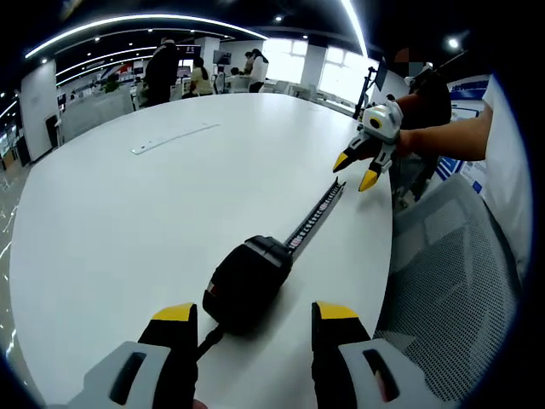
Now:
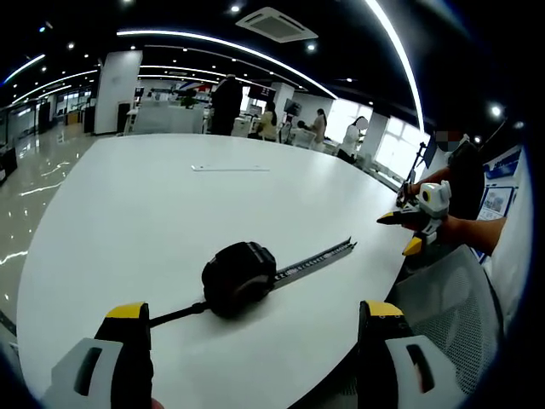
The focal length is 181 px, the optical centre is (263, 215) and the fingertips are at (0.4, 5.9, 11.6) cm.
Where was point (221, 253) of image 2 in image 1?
[220, 270]
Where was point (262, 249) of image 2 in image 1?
[270, 243]
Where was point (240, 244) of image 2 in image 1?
[239, 248]
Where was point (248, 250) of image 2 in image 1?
[254, 254]
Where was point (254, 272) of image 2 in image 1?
[270, 278]
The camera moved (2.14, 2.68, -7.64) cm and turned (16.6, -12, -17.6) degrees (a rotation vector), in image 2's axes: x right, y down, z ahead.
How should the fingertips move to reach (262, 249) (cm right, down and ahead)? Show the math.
In image 1: (270, 243)
Lens distortion: small
Corrected for the turn = (270, 243) rotated by (-16.6, 12, 17.6) degrees = (292, 309)
Shift in y = 309 - 249 = 60 px
Pixels from centre = 309 - 215 = 94 px
Depth = (focal length * move down - pixels from centre * move ahead) / shift = (181 * 2.68 - 94 * (-7.64)) / 60 = (485.08 - (-718.16)) / 60 = 1203.24 / 60 = 20.1 cm
Right of the camera = (x - centre x) * depth / focal length = (262 - 263) * 20.1 / 181 = -0.1 cm
Down from the camera = (y - centre y) * depth / focal length = (249 - 215) * 20.1 / 181 = 3.8 cm
Offset = (right, down, depth) - fingertips = (-0.1, 3.8, 20.1) - (0.4, 5.9, 11.6) = (-0.5, -2.1, 8.5) cm
Would the fingertips close on that exact spot? no
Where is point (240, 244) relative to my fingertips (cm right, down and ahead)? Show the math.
In image 1: (239, 248)
Lens distortion: small
Corrected for the turn = (239, 248) rotated by (-16.6, 12, 17.6) degrees = (258, 301)
Shift in y = 301 - 244 = 57 px
Pixels from centre = 301 - 215 = 86 px
Depth = (focal length * move down - pixels from centre * move ahead) / shift = (181 * 2.68 - 86 * (-7.64)) / 57 = (485.08 - (-657.04)) / 57 = 1142.12 / 57 = 20.0 cm
Right of the camera = (x - centre x) * depth / focal length = (240 - 263) * 20.0 / 181 = -2.5 cm
Down from the camera = (y - centre y) * depth / focal length = (244 - 215) * 20.0 / 181 = 3.2 cm
Offset = (right, down, depth) - fingertips = (-2.5, 3.2, 20.0) - (0.4, 5.9, 11.6) = (-2.9, -2.7, 8.4) cm
Would the fingertips close on that exact spot? no
